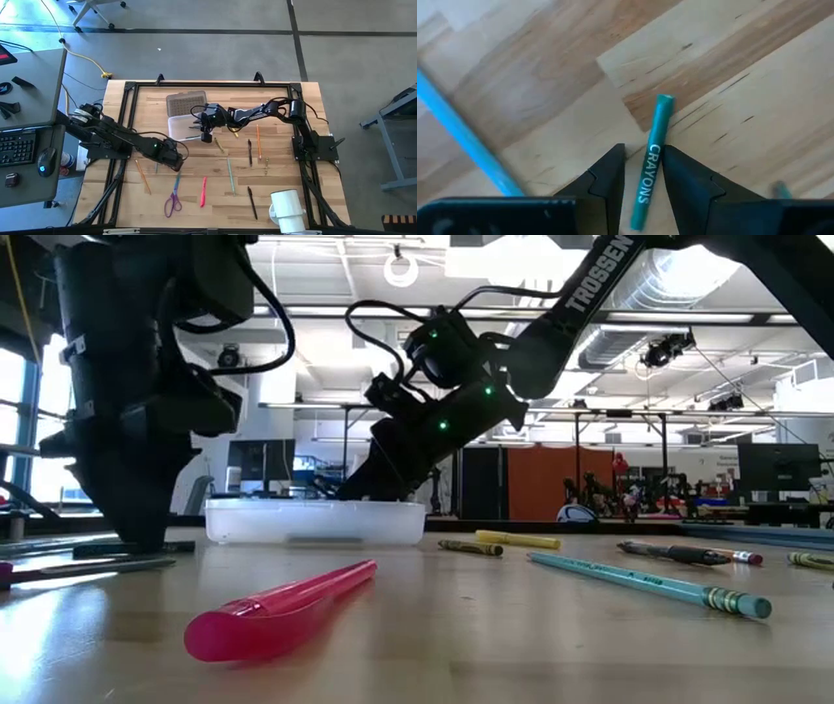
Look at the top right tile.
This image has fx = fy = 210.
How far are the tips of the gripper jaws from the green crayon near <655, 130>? roughly 0.6in
